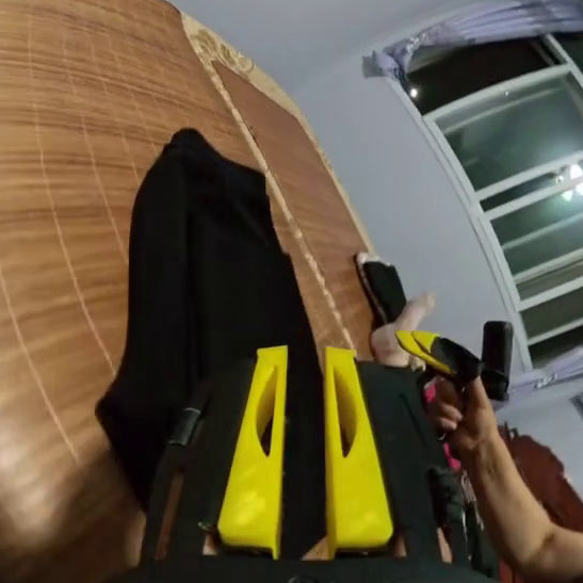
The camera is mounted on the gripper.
### Find the depth of the surface at (517, 414).
A. 193 centimeters
B. 90 centimeters
C. 415 centimeters
A

### Find the depth of the surface at (460, 233).
A. 449 centimeters
B. 217 centimeters
C. 928 centimeters
B

### Find the depth of the surface at (515, 405).
A. 46 centimeters
B. 96 centimeters
C. 199 centimeters
C

### Find the depth of the surface at (522, 365).
A. 2020 centimeters
B. 203 centimeters
C. 940 centimeters
D. 437 centimeters
B

### Find the depth of the surface at (183, 167).
A. 44 centimeters
B. 80 centimeters
A

